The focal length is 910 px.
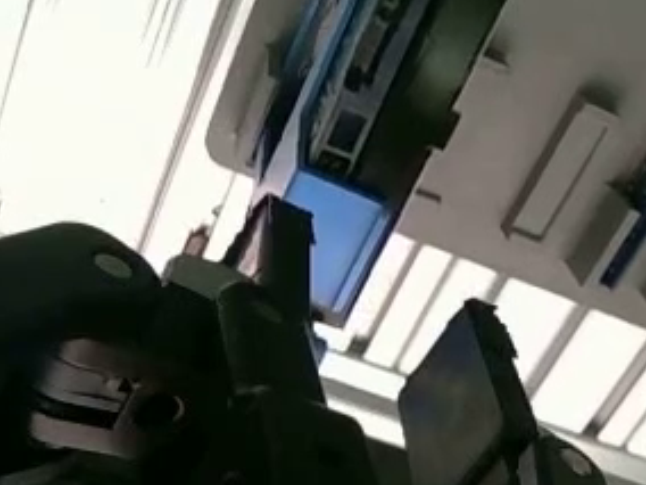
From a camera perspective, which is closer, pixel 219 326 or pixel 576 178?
pixel 219 326

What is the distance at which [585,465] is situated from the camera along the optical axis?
12.2cm

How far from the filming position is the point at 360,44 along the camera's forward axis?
0.179 metres

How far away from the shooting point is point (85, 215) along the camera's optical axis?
14.01 inches

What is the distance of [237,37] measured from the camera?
0.330 metres

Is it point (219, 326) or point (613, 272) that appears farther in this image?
point (613, 272)

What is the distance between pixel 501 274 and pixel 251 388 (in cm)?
28.6

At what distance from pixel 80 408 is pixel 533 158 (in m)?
0.266

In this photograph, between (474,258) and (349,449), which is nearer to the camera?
(349,449)

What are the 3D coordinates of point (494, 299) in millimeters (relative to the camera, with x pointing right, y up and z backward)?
(72, -24, -378)

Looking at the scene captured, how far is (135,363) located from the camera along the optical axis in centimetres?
10.8

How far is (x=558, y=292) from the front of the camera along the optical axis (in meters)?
0.370

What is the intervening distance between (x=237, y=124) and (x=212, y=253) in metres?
0.058

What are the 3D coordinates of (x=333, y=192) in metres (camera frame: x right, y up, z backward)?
(0.002, 0.010, -0.184)

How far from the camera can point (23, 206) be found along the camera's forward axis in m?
0.353

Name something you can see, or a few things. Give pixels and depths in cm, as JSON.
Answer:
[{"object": "disk", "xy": [410, 19], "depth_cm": 17.6}]

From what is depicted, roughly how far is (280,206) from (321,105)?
5.0 cm

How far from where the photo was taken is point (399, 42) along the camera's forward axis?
0.583 ft
